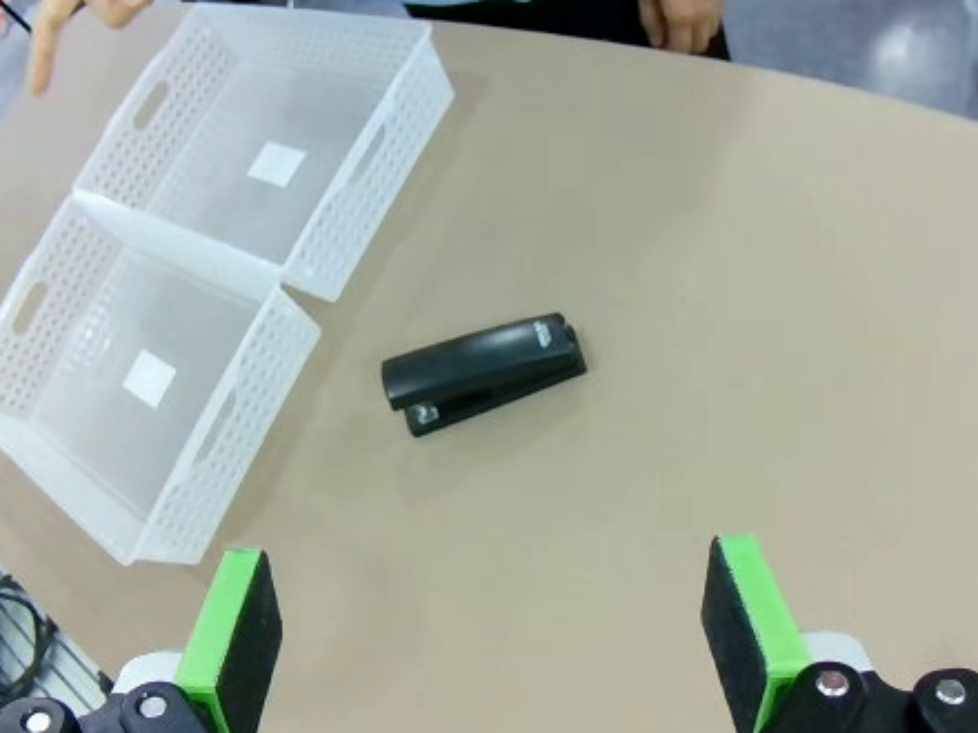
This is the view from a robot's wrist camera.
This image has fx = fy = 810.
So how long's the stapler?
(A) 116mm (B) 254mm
A
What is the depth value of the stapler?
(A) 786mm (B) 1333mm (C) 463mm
C
